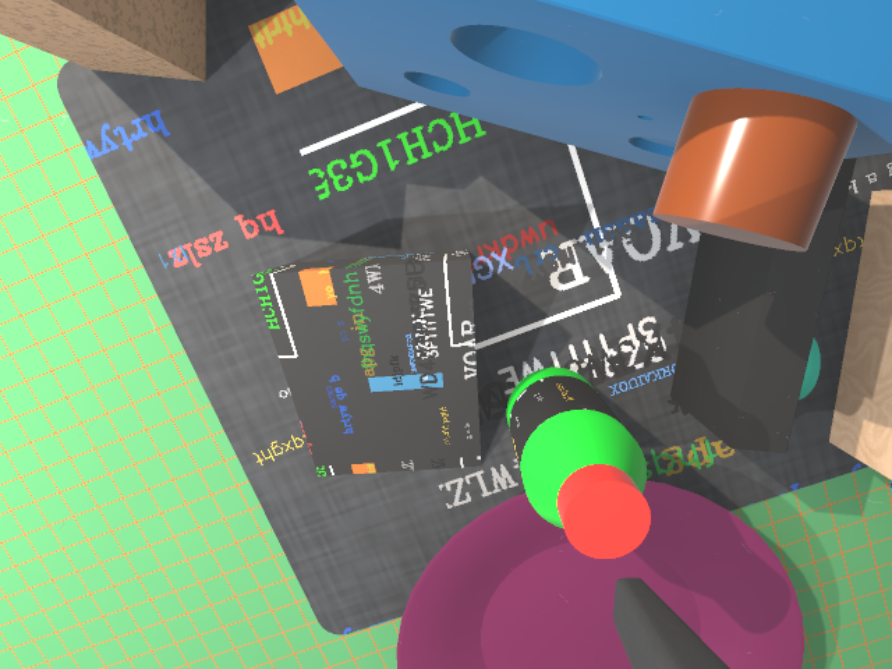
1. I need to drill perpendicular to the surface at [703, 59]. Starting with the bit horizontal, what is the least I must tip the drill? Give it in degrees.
0
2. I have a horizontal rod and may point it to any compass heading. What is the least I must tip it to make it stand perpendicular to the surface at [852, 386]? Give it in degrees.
0
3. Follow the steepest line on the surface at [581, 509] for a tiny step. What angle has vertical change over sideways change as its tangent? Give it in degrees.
0
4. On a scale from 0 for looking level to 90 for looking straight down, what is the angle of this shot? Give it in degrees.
78
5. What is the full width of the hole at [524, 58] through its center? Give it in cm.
4
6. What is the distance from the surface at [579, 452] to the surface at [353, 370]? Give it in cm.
11
